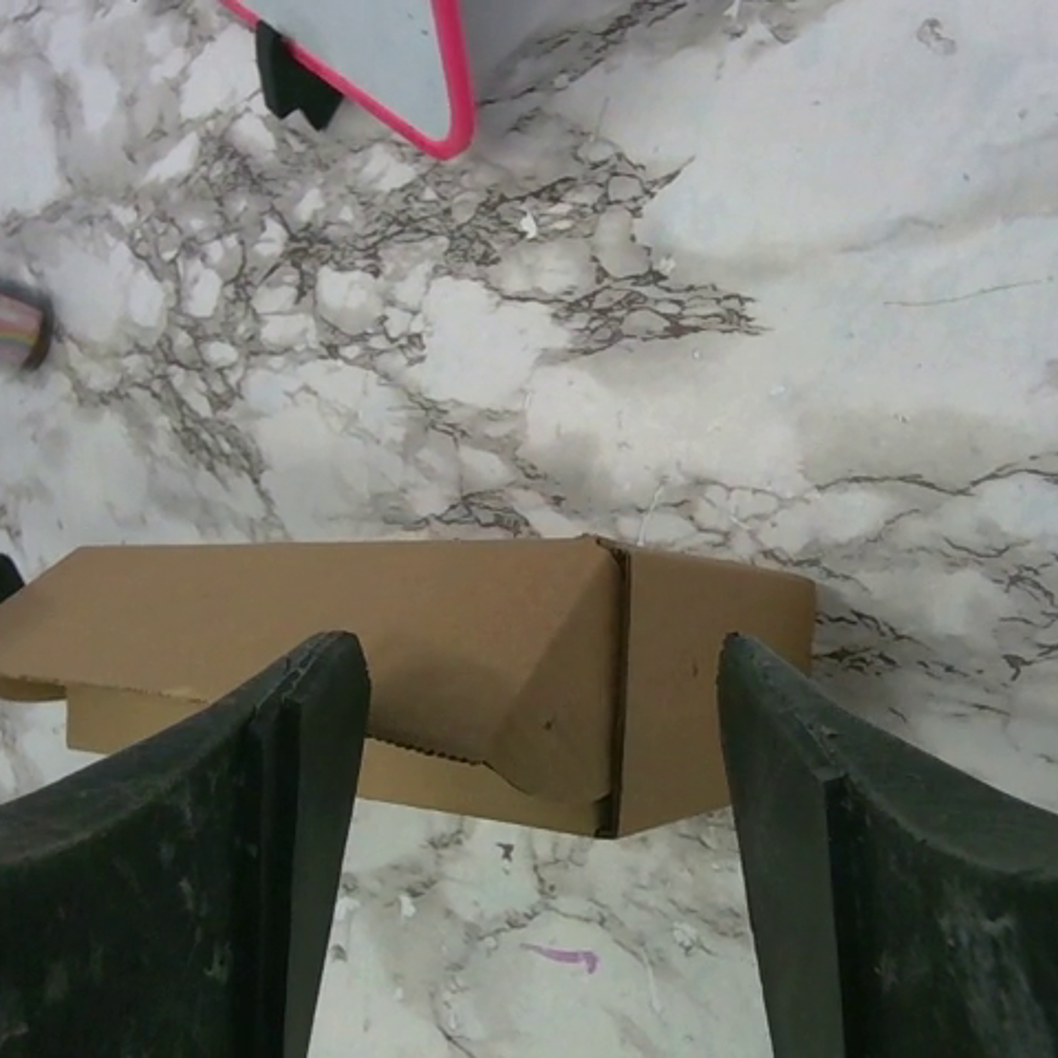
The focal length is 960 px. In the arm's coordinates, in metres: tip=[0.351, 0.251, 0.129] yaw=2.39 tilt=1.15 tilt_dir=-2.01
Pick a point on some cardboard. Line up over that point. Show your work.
Cardboard: pixel (543, 640)
Going straight down, the gripper lands at: (576, 658)
Gap right in the picture ~ -0.003 m
Gap up in the picture ~ 0.004 m
Picture right, in the arm's axes = (cos(yaw), sin(yaw)) = (cos(2.39), sin(2.39)) = (-0.731, 0.683)
Picture up, in the arm's axes = (-sin(yaw), cos(yaw)) = (-0.683, -0.731)
Move = gap right * picture right + gap up * picture up = -0.003 * (-0.731, 0.683) + 0.004 * (-0.683, -0.731) = (-0.001, -0.005) m
Target = tip + move = (0.351, 0.251) + (-0.001, -0.005) = (0.350, 0.246) m
Distance to move = sqrt((-0.001)**2 + (-0.005)**2) = 0.005 m
Already lined up (within 0.02 m)? 0.005 < 0.02, so yes
